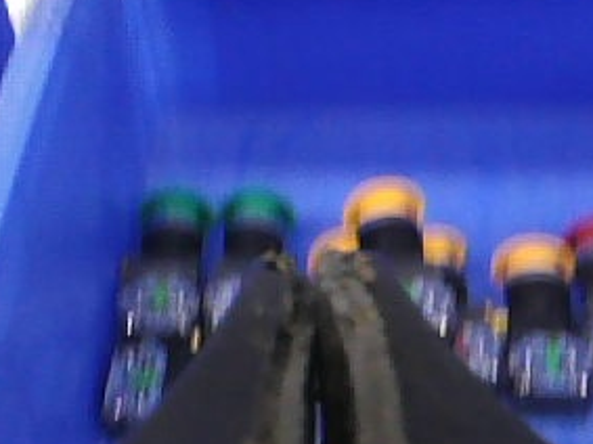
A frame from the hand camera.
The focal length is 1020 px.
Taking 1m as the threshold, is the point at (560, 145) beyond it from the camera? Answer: no
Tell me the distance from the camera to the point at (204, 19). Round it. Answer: 0.53m
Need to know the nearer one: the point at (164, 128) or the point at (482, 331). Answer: the point at (482, 331)
